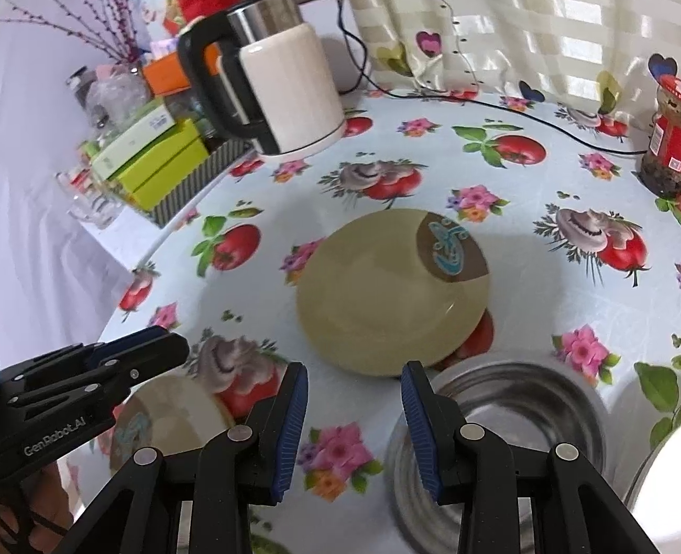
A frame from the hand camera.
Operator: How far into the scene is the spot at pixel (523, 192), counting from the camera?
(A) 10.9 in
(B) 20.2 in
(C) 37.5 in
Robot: A
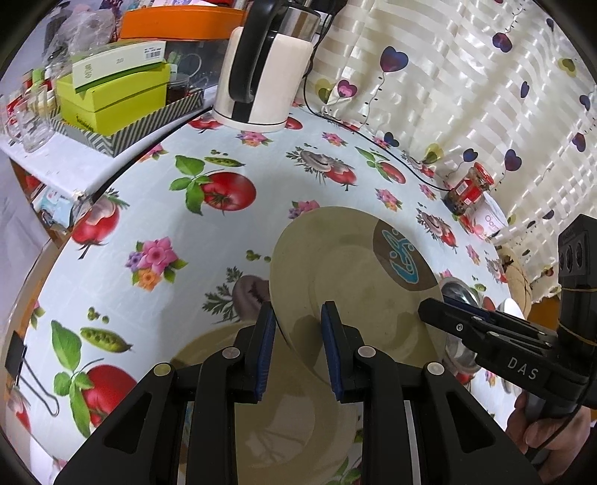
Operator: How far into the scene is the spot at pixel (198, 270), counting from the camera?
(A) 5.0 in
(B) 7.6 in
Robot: B
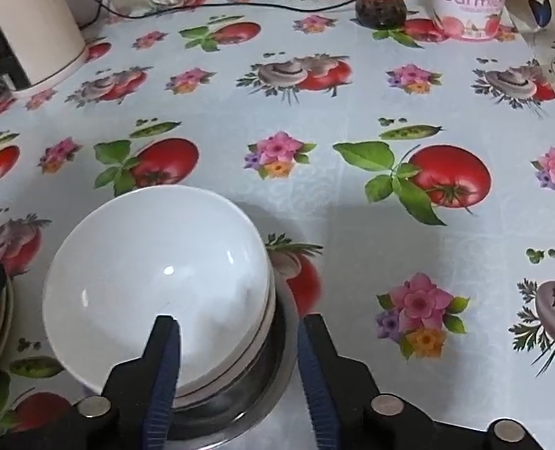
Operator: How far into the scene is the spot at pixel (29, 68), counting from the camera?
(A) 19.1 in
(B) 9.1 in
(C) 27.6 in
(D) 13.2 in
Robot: A
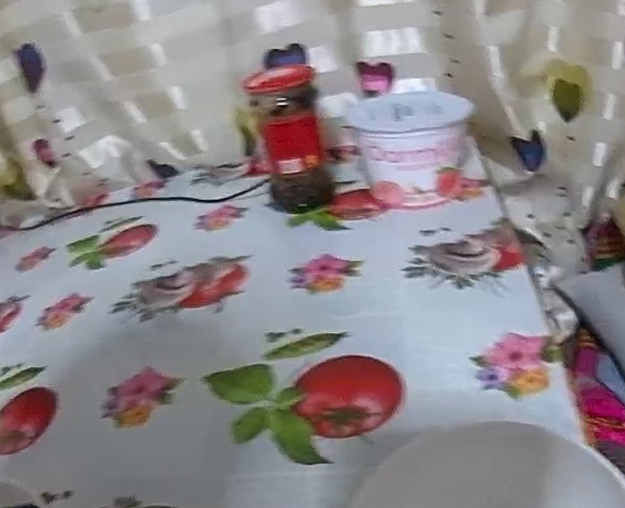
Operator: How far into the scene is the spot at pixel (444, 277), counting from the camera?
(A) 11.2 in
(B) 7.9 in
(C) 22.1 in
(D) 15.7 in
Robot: D
